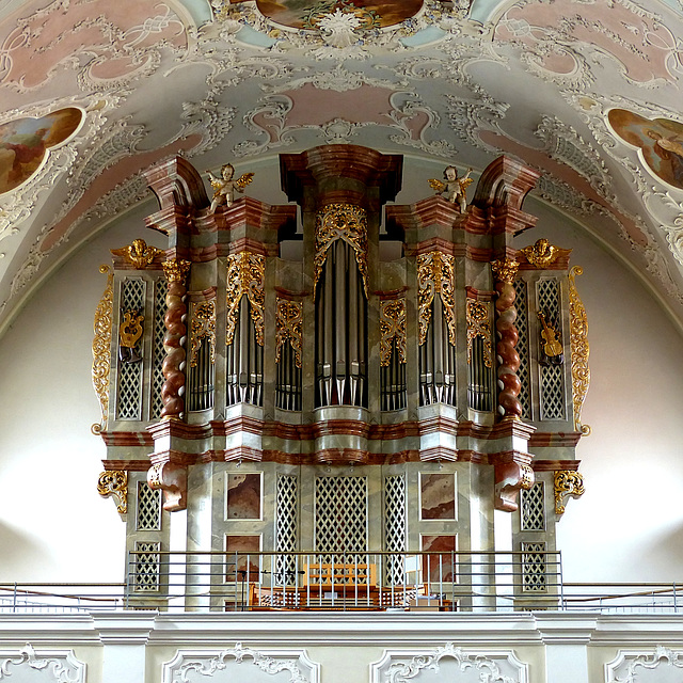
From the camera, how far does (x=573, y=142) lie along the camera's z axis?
21.0 metres

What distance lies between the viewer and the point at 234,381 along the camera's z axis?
65.8 feet

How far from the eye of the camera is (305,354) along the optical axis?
2055 cm

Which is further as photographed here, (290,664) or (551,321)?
(551,321)

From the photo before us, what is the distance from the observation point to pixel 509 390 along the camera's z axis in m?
20.3

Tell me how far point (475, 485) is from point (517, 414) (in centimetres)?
116

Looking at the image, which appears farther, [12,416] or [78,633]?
[12,416]

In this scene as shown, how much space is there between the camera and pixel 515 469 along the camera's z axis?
64.6 feet

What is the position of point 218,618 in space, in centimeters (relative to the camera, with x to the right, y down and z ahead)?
(-143, 322, 1714)

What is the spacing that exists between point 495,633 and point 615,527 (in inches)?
198

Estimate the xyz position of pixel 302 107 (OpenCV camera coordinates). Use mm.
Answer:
(-582, -3500, 22000)

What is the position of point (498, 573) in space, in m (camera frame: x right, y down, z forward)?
(1.88, 2.77, 17.59)

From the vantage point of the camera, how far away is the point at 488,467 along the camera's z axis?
20.0 metres

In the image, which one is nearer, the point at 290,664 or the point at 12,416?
the point at 290,664

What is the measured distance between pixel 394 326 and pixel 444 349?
2.87 ft

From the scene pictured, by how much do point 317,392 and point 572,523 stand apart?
4383 mm

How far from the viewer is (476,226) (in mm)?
21172

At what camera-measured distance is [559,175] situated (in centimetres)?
2236

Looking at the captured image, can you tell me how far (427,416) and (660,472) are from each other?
167 inches

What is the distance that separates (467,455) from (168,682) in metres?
5.20

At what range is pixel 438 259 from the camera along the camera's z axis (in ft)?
67.9
